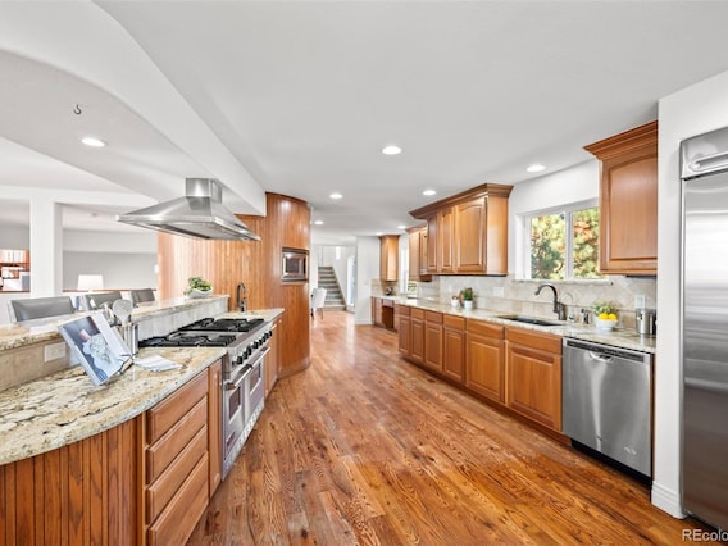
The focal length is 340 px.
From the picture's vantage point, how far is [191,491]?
1.64m

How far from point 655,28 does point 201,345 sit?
2.77 meters

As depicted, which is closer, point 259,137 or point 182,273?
point 259,137

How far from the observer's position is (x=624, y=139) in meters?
2.42

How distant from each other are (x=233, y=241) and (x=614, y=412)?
155 inches

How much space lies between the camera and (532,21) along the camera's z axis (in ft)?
4.55

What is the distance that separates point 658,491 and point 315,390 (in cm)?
290

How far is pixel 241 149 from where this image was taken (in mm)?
2756

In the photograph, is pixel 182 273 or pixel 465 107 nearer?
pixel 465 107

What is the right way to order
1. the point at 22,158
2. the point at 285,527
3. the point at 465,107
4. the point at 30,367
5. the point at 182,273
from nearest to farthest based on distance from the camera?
the point at 30,367 < the point at 285,527 < the point at 465,107 < the point at 22,158 < the point at 182,273

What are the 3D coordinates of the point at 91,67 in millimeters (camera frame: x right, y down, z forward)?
(-1037, -781, 1253)

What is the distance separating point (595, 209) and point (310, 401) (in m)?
3.35

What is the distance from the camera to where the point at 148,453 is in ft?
4.15

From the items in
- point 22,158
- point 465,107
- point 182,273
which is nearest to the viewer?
point 465,107

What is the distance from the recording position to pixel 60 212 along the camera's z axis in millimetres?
4365

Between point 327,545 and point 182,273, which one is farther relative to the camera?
point 182,273

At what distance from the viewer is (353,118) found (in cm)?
224

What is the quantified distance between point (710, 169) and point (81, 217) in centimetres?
770

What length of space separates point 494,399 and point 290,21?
11.0 ft

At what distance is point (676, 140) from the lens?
1.94 m

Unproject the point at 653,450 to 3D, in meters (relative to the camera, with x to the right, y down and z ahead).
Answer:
(1.72, 1.06, 2.07)

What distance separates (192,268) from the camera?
13.3ft

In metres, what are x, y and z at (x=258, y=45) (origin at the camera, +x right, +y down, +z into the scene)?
(-0.47, -1.01, 1.49)
